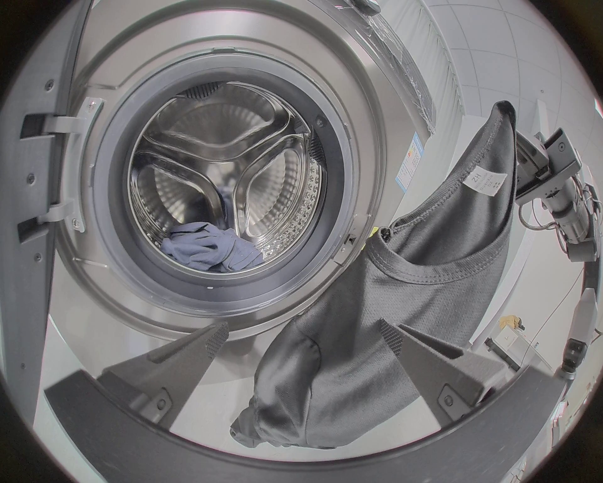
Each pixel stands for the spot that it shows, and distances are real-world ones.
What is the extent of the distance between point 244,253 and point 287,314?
0.145m

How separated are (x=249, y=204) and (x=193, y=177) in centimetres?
17.0

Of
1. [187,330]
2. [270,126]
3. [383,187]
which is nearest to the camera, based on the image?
[187,330]

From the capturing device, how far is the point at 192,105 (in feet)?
0.904

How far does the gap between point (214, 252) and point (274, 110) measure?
1.317 feet

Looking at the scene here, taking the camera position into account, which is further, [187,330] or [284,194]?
[284,194]

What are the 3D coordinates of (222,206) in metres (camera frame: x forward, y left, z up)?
(0.405, 0.211, 0.093)

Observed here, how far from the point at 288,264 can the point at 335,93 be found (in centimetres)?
27.1

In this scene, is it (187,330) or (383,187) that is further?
(383,187)

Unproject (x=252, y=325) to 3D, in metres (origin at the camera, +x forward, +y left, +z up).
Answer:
(0.271, 0.091, -0.154)

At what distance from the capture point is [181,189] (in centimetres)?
35.3

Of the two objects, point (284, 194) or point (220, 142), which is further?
point (284, 194)

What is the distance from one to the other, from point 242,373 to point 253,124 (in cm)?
63.4

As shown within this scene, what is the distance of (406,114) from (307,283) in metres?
0.345

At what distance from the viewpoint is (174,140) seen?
28.5 centimetres

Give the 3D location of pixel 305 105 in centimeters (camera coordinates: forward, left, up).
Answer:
(15.9, -0.4, 16.0)

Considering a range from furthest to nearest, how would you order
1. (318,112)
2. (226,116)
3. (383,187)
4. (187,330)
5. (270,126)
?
(270,126) > (226,116) > (383,187) > (187,330) > (318,112)

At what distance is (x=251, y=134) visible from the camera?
1.205 ft

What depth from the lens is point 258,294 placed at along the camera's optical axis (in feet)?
0.832

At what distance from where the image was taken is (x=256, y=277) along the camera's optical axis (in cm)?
29.2

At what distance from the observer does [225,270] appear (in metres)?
0.297

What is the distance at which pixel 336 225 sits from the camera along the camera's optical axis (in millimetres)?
250

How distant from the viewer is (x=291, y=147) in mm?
444
